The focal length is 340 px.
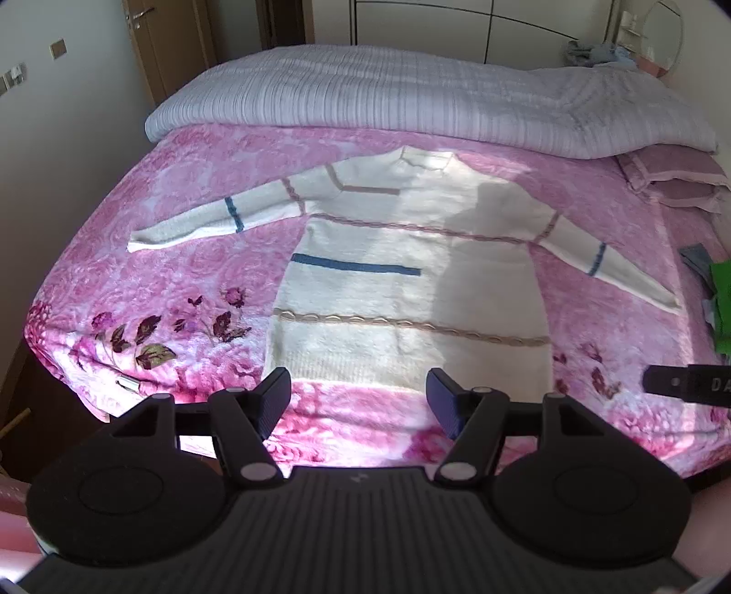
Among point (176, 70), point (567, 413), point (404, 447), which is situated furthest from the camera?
point (176, 70)

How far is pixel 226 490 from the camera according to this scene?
0.055m

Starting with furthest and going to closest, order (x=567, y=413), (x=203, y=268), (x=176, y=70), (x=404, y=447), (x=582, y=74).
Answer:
1. (x=176, y=70)
2. (x=582, y=74)
3. (x=203, y=268)
4. (x=404, y=447)
5. (x=567, y=413)

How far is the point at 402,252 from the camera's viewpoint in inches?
24.02

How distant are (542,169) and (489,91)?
32.7 cm

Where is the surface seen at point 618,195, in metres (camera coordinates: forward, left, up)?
(0.754, -0.767, 0.304)

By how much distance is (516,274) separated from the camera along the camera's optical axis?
0.584m

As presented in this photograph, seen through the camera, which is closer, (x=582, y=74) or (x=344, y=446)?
(x=344, y=446)

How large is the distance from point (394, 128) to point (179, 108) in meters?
0.711

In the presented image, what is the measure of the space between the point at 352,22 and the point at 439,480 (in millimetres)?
2414

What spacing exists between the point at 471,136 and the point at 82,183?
6.006 feet

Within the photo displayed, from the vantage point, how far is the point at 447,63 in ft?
3.309

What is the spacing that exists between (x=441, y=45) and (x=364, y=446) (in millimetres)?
2306

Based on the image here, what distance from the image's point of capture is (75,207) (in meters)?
1.276

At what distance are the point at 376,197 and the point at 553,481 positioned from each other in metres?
0.709

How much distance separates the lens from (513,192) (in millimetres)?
730

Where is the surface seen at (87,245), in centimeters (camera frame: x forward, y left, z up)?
(63.0, 66.1, 13.0)

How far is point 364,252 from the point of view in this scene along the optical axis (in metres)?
0.611

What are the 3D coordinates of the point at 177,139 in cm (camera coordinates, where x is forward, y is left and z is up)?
(89.2, 57.9, 50.9)

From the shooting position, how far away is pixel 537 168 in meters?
0.799

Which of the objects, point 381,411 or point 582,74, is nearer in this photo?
point 381,411

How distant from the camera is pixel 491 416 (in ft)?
0.273
